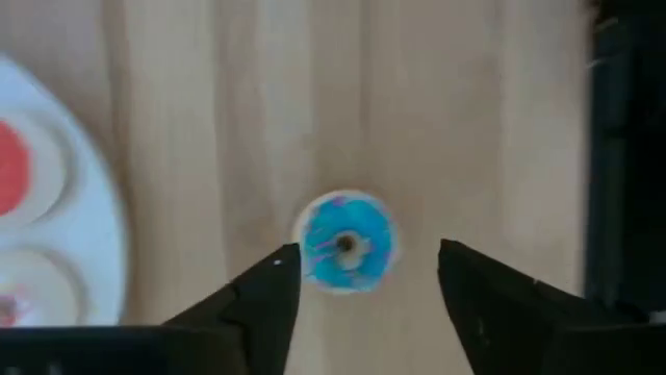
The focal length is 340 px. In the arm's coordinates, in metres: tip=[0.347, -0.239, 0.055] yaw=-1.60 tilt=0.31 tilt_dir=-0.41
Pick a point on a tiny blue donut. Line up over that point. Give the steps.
Tiny blue donut: at (346, 235)
Where the gripper would land: (346, 226)
Gap right in the image ≈ 0.000 m
Gap up in the image ≈ -0.004 m
Image right, in the arm's axes = (cos(yaw), sin(yaw)) = (cos(-1.60), sin(-1.60)) = (-0.029, -1.000)
Image up, in the arm's axes = (-sin(yaw), cos(yaw)) = (1.000, -0.029)
Move = gap right × image right + gap up × image up = 0.000 × (-0.029, -1.000) + (-0.004) × (1.000, -0.029) = (-0.004, 0.000) m
Goal = tip + move = (0.347, -0.239) + (-0.004, 0.000) = (0.343, -0.239) m
Distance to move = √((-0.004)² + 0.000²) = 0.004 m
Already lined up (within 0.02 m)? 0.004 < 0.02, so yes
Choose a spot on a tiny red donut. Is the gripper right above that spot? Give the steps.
Tiny red donut: at (15, 154)
Where the gripper would land: (346, 226)
Gap right in the image ≈ -0.142 m
Gap up in the image ≈ 0.034 m
Image right, in the arm's axes = (cos(yaw), sin(yaw)) = (cos(-1.60), sin(-1.60)) = (-0.029, -1.000)
Image up, in the arm's axes = (-sin(yaw), cos(yaw)) = (1.000, -0.029)
Move = gap right × image right + gap up × image up = -0.142 × (-0.029, -1.000) + 0.034 × (1.000, -0.029) = (0.038, 0.141) m
Goal = tip + move = (0.347, -0.239) + (0.038, 0.141) = (0.385, -0.098) m
Distance to move = √(0.038² + 0.141²) = 0.146 m
Lined up (within 0.02 m)? 0.146 ≥ 0.02, so no
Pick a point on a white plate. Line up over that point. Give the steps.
White plate: at (79, 230)
Where the gripper would land: (346, 226)
Gap right in the image ≈ -0.120 m
Gap up in the image ≈ 0.000 m
Image right, in the arm's axes = (cos(yaw), sin(yaw)) = (cos(-1.60), sin(-1.60)) = (-0.029, -1.000)
Image up, in the arm's axes = (-sin(yaw), cos(yaw)) = (1.000, -0.029)
Move = gap right × image right + gap up × image up = -0.120 × (-0.029, -1.000) + 0.000 × (1.000, -0.029) = (0.003, 0.120) m
Goal = tip + move = (0.347, -0.239) + (0.003, 0.120) = (0.350, -0.119) m
Distance to move = √(0.003² + 0.120²) = 0.120 m
Already lined up (within 0.02 m)? 0.120 ≥ 0.02, so no
